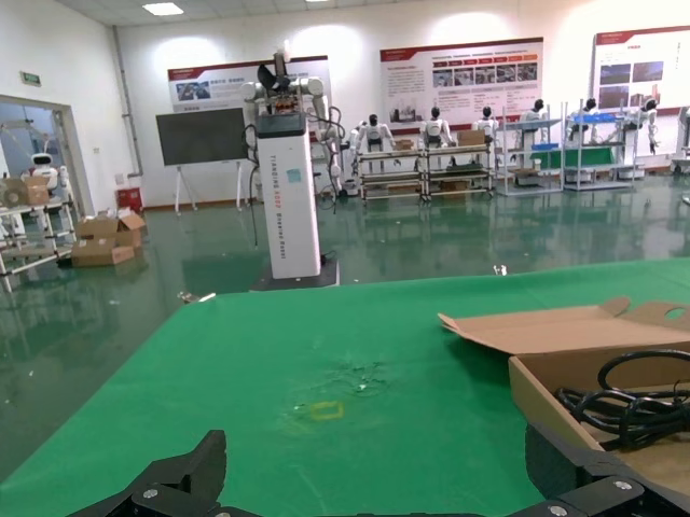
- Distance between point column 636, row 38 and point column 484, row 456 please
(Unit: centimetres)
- 774.5cm
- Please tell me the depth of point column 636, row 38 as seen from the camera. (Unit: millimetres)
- 6055mm
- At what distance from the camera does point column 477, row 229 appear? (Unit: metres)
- 4.238m
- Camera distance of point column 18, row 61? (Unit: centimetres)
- 500.8cm
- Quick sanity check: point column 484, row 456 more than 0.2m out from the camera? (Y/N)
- Y
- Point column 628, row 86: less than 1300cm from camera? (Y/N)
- Y
